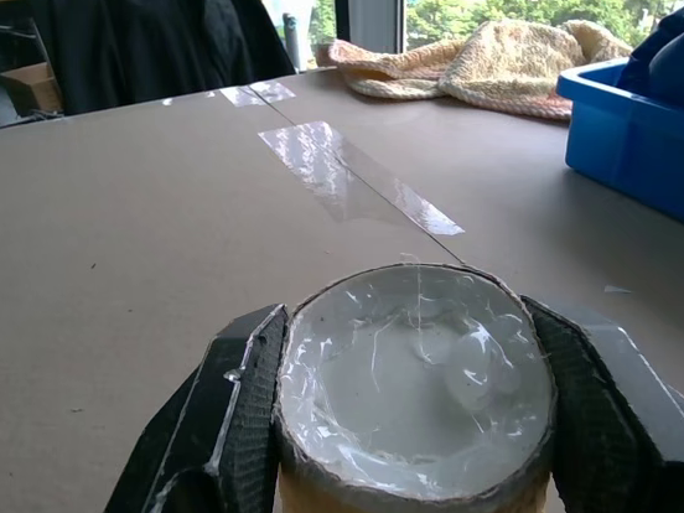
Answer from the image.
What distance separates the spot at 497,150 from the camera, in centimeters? around 36.1 centimeters
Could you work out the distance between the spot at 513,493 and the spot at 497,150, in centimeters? around 32.6 centimeters
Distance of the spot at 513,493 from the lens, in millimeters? around 70 millimeters
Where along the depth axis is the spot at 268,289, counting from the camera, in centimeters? around 23.7 centimeters
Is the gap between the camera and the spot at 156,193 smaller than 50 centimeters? yes
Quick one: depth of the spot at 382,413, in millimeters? around 82 millimeters
